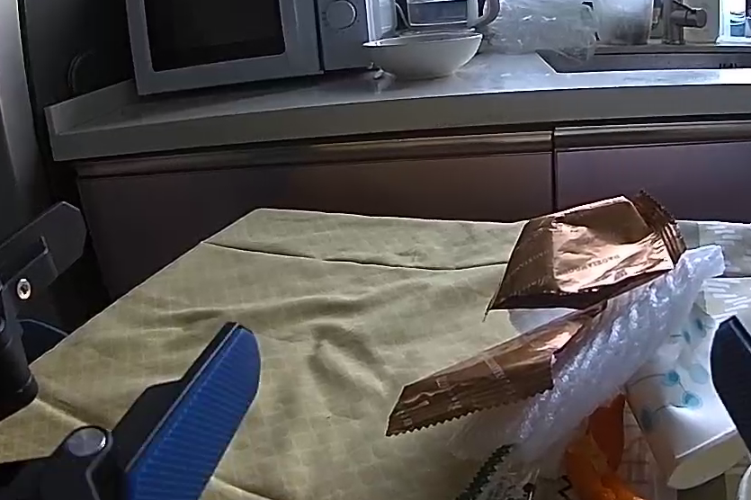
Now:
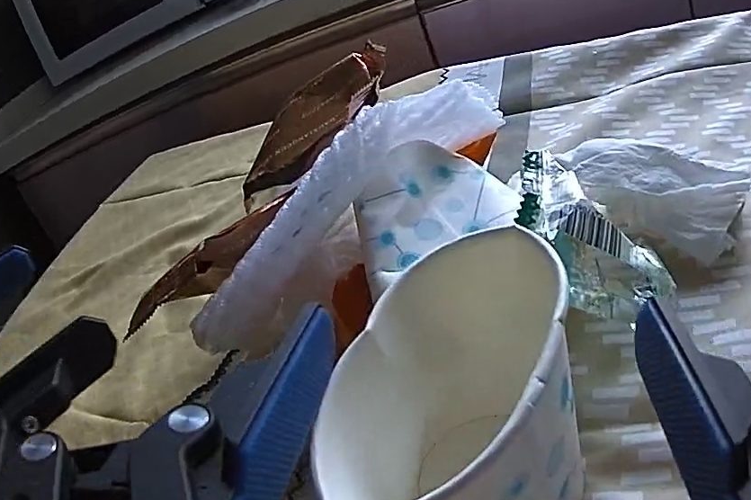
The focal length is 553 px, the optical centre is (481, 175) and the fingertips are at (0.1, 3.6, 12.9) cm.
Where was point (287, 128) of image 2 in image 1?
[553, 251]
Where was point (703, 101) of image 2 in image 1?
out of view
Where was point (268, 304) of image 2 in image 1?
[577, 421]
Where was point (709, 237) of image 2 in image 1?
out of view
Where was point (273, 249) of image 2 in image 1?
[604, 372]
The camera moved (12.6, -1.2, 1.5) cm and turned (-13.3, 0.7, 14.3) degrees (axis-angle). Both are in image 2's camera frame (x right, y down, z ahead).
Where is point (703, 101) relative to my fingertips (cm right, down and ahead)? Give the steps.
In image 1: out of view, so can't triangulate
Estimated depth ≈ 31.6 cm
Right of the camera ≈ 13.6 cm
Down from the camera ≈ -4.5 cm
Offset = (right, down, depth) - fingertips = (13.6, -4.5, 31.6) - (0.1, 3.6, 12.9) = (13.5, -8.1, 18.7) cm
Is that point where the fingertips would close? no
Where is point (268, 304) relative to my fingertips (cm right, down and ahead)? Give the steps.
In image 1: (577, 421)
Lens distortion: too large to triangulate
Estimated depth ≈ 18.7 cm
Right of the camera ≈ -7.8 cm
Down from the camera ≈ 4.7 cm
Offset = (right, down, depth) - fingertips = (-7.8, 4.7, 18.7) - (0.1, 3.6, 12.9) = (-7.9, 1.1, 5.8) cm
Is that point where the fingertips would close? no
